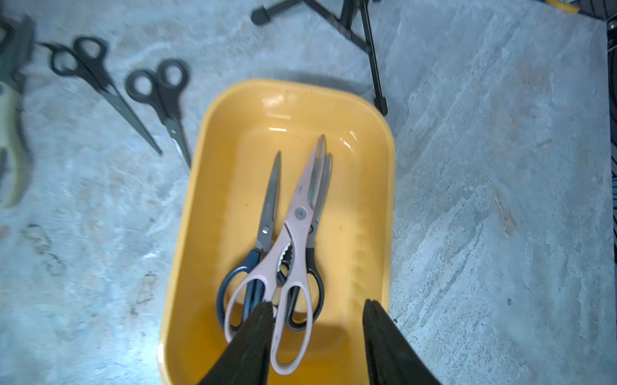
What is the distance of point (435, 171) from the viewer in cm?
26.3

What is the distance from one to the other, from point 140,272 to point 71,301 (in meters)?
0.06

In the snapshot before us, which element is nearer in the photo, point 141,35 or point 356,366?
point 356,366

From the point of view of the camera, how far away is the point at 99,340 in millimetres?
200

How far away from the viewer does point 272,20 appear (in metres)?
0.26

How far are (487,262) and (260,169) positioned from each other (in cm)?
28.4

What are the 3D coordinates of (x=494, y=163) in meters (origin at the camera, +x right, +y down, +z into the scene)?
(0.230, -0.032, 0.276)

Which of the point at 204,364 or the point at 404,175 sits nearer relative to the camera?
the point at 204,364

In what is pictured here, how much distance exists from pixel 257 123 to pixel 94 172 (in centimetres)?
16.9

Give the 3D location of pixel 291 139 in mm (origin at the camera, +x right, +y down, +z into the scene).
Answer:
(-24, -53, 242)

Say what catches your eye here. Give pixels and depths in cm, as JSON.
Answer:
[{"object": "yellow storage box", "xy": [213, 187], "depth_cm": 19.3}]

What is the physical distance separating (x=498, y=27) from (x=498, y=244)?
0.28 meters

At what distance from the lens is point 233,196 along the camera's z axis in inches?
8.82

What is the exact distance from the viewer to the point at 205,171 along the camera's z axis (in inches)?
6.96

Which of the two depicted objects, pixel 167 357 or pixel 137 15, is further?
pixel 137 15

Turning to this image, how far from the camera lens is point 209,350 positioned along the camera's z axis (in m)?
0.18

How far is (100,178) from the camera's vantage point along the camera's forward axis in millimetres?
218

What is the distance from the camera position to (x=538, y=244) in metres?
0.27
